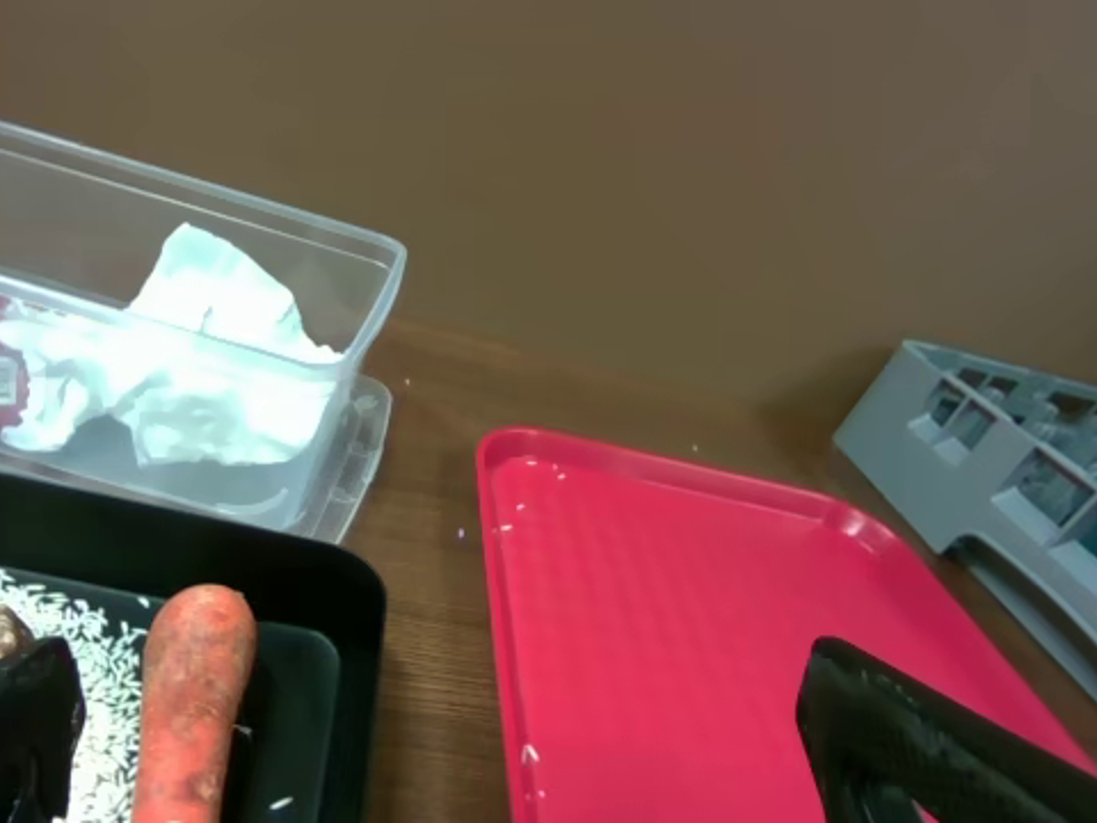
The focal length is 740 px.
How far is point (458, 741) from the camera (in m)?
0.288
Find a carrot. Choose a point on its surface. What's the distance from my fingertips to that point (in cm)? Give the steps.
Where the fingertips would meet: at (438, 676), depth ≈ 9.5 cm
Carrot: at (204, 629), depth ≈ 25.3 cm
Forward = object depth - fingertip depth = 25.3 - 9.5 = 15.8 cm
Right of the fingertips ≈ -8.2 cm
Down from the fingertips ≈ 4.0 cm
Total distance = √(forward² + right² + down²) = √(15.8² + (-8.2)² + 4.0²) = 18.2 cm
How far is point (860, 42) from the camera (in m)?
0.509
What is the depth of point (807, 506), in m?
0.509
